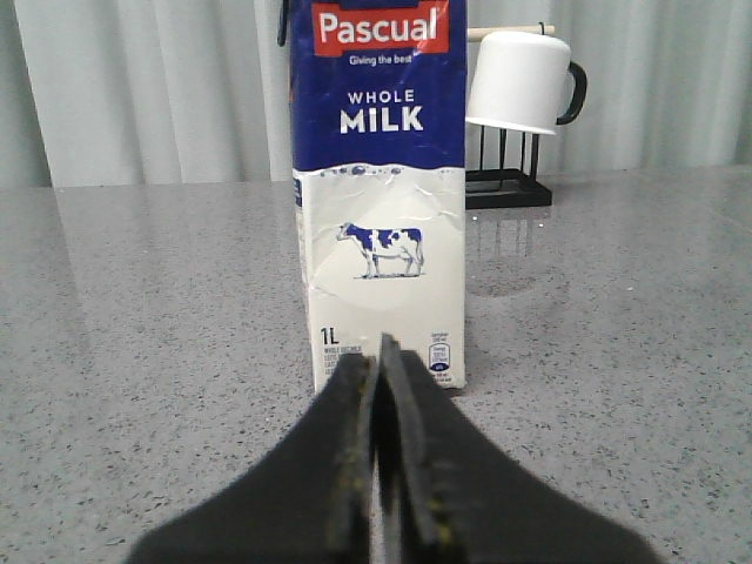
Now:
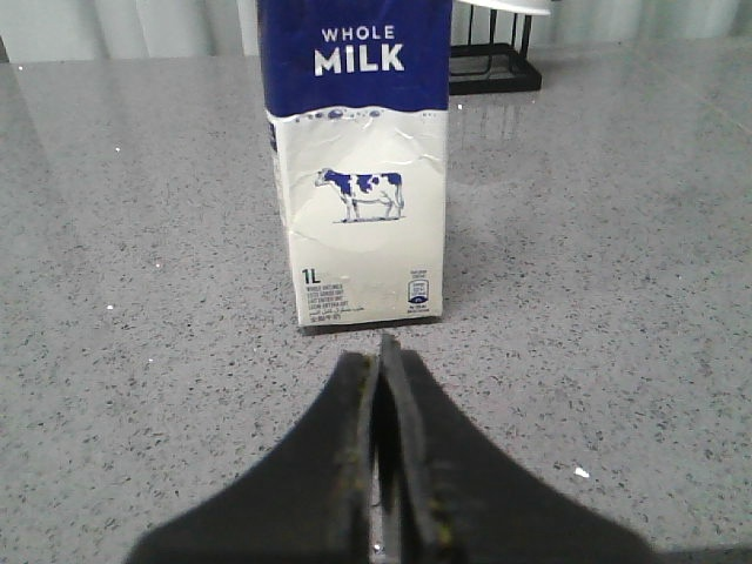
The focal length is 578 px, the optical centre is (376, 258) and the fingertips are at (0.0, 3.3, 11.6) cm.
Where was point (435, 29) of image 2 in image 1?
[451, 94]
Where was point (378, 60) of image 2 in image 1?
[399, 121]
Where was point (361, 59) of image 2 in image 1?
[383, 120]
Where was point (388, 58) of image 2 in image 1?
[408, 119]
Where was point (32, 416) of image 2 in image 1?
[27, 479]
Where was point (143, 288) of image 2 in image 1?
[157, 364]
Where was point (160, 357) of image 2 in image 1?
[168, 426]
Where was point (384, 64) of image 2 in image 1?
[405, 125]
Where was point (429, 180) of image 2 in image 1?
[448, 236]
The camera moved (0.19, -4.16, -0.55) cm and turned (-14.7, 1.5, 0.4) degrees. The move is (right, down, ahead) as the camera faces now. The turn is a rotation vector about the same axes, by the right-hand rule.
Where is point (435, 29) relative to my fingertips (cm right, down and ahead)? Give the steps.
Same point in image 1: (451, 94)
Lens distortion: small
Without the rotation = (451, 94) rotated by (14.7, -1.5, -0.4) degrees = (442, -83)
Disparity in y = -83 − 29 = -112 px
Pixels from centre = -83 − 258 = -341 px
Depth = (focal length × move down − pixels from centre × move ahead) / disparity = (578 × (-4.16) − (-341) × (-0.55)) / (-112) = (-2404.48 − 187.55) / (-112) = -2592.03 / (-112) = 23.1 cm
Right of the camera = (x − centre x) × depth / focal length = (435 − 376) × 23.1 / 578 = 2.4 cm
Down from the camera = (y − centre y) × depth / focal length = (29 − 258) × 23.1 / 578 = -9.2 cm
From the fingertips = (right, down, depth) − fingertips = (2.4, -9.2, 23.1) − (0.0, 3.3, 11.6) = (2.4, -12.5, 11.5) cm
If I closed now, would that point be between the fingertips? no
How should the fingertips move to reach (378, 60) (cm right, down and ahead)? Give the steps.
Same point in image 1: (399, 121)
Lens distortion: small
Without the rotation = (399, 121) rotated by (14.7, -1.5, -0.4) degrees = (384, -50)
Disparity in y = -50 − 60 = -110 px
Pixels from centre = -50 − 258 = -308 px
Depth = (focal length × move down − pixels from centre × move ahead) / disparity = (578 × (-4.16) − (-308) × (-0.55)) / (-110) = (-2404.48 − 169.4) / (-110) = -2573.88 / (-110) = 23.4 cm
Right of the camera = (x − centre x) × depth / focal length = (378 − 376) × 23.4 / 578 = 0.1 cm
Down from the camera = (y − centre y) × depth / focal length = (60 − 258) × 23.4 / 578 = -8.0 cm
From the fingertips = (right, down, depth) − fingertips = (0.1, -8.0, 23.4) − (0.0, 3.3, 11.6) = (0.1, -11.3, 11.8) cm
If I closed now, would that point be between the fingertips? no
